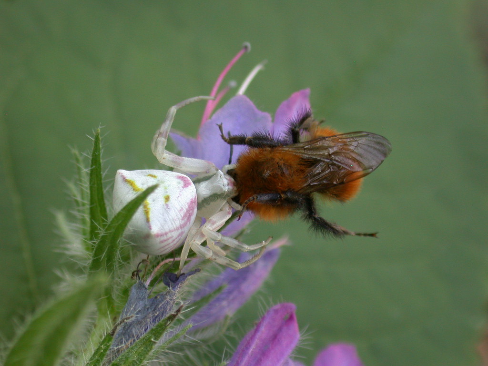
the white crab spider near (x=181, y=204) how wide around 0.011 m
If I drew a straight line from the bee near (x=303, y=171) to the white crab spider near (x=181, y=204), how long would it be? around 0.012 m
Tell me the distance from the camera to the white crab spider near (x=181, y=204). around 0.067 m
